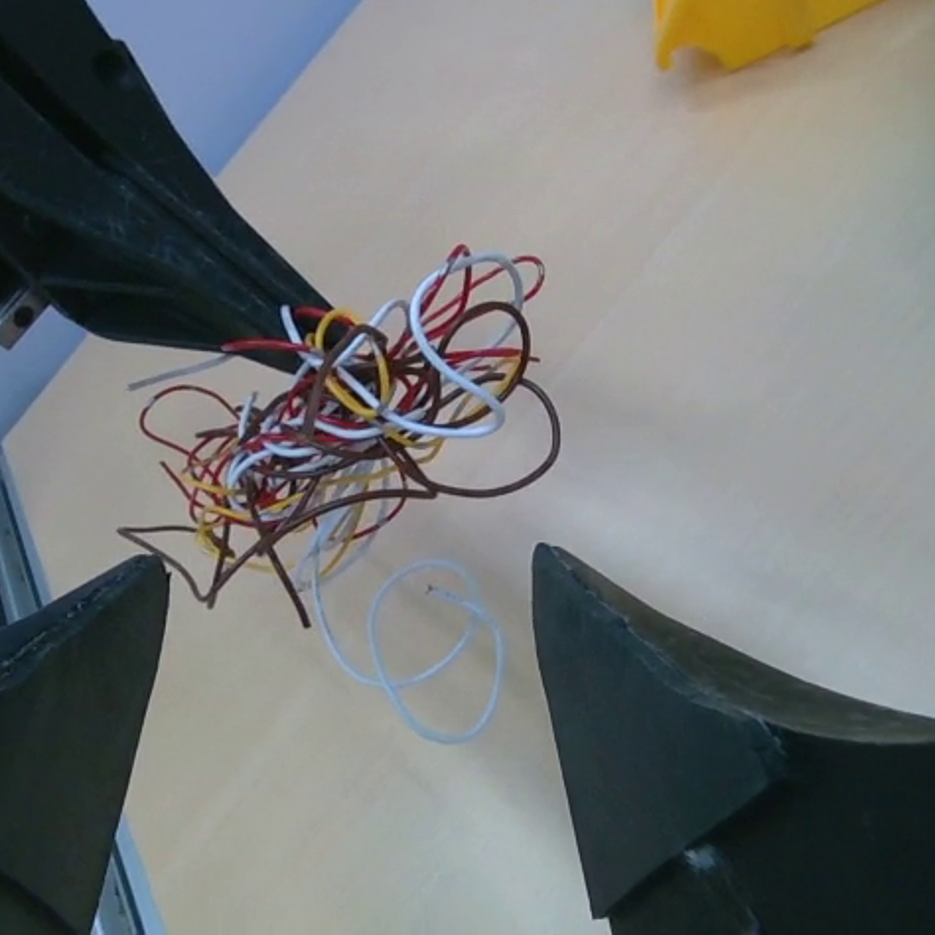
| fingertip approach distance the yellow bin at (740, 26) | 0.286 m |
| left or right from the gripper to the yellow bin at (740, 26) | right |
